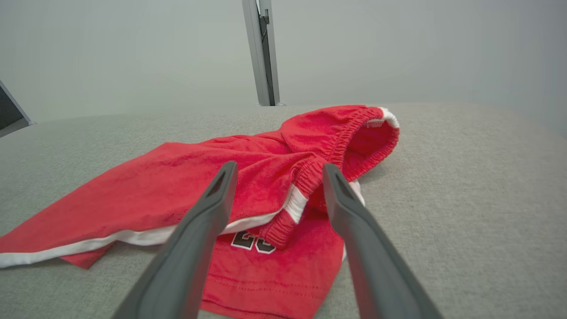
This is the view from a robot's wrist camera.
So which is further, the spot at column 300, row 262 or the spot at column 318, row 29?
The spot at column 318, row 29.
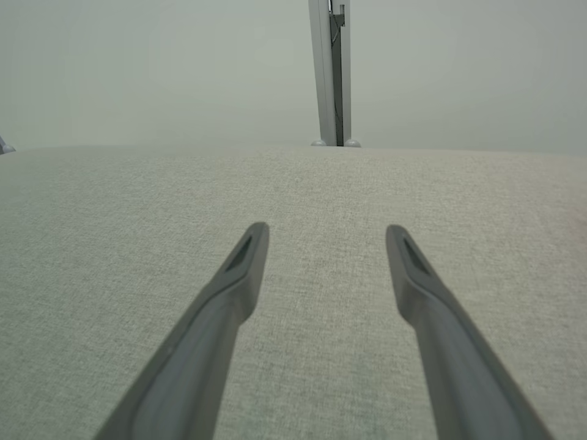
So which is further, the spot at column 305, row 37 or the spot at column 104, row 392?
The spot at column 305, row 37.
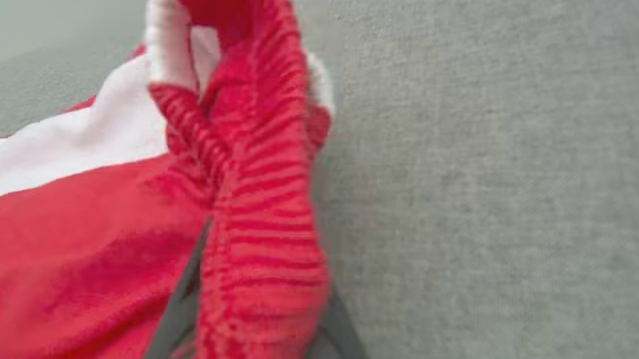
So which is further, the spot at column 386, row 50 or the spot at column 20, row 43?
The spot at column 20, row 43.
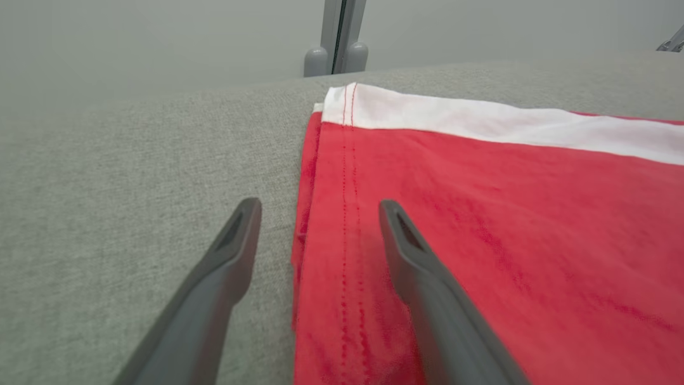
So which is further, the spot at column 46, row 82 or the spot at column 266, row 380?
The spot at column 46, row 82.
